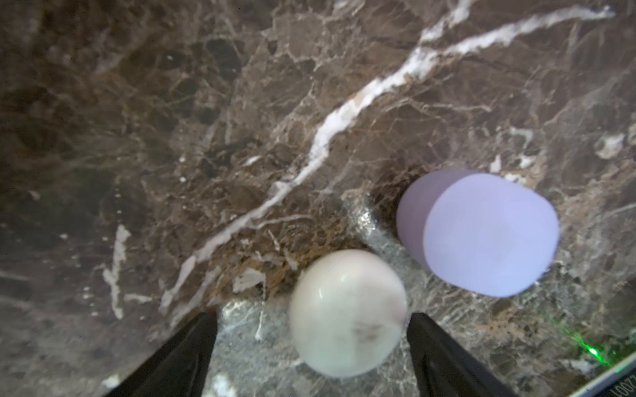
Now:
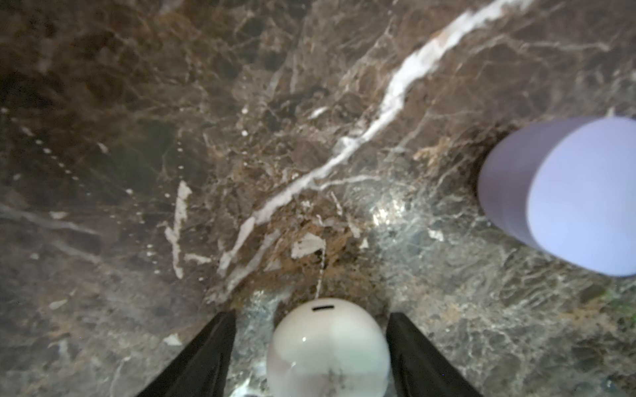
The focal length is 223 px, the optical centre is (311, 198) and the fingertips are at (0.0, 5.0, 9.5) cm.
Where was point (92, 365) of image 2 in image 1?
out of view
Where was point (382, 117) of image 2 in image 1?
[311, 164]
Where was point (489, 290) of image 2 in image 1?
[416, 309]
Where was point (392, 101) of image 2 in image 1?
[318, 150]
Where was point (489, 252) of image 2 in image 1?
[413, 276]
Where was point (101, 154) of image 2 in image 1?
[33, 201]
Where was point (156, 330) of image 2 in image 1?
[94, 373]
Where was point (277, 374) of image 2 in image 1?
out of view
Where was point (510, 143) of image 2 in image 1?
[417, 186]
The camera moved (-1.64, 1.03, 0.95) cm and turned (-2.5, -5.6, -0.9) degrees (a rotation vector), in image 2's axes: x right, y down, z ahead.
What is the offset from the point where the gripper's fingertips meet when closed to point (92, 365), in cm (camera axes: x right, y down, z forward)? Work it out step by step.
Same point in image 1: out of view, so can't triangulate
Depth ≈ 9.8 cm
Right of the camera ≈ -9.7 cm
Down from the camera ≈ 6.9 cm
From the fingertips = (right, down, depth) - fingertips = (-9.7, 6.9, 9.8) - (0.0, 5.0, 9.5) = (-9.7, 1.9, 0.3) cm
Between the fingers? no
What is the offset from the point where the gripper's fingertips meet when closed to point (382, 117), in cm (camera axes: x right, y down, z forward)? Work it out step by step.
Same point in image 1: (311, 164)
Lens distortion: small
Corrected for the turn = (311, 164) rotated by (2.5, 5.6, 0.9) degrees = (334, 154)
Disparity in x = 334 - 382 = -48 px
Pixels from centre = 334 - 311 = 23 px
Depth = (focal length × move right - pixels from centre × move ahead) / disparity = (223 × (-1.64) - 23 × 0.95) / (-48) = (-365.72 - 21.85) / (-48) = -387.57 / (-48) = 8.1 cm
Right of the camera ≈ 2.6 cm
Down from the camera ≈ -2.7 cm
From the fingertips = (right, down, depth) - fingertips = (2.6, -2.7, 8.1) - (0.0, 5.0, 9.5) = (2.6, -7.7, -1.4) cm
Between the fingers? no
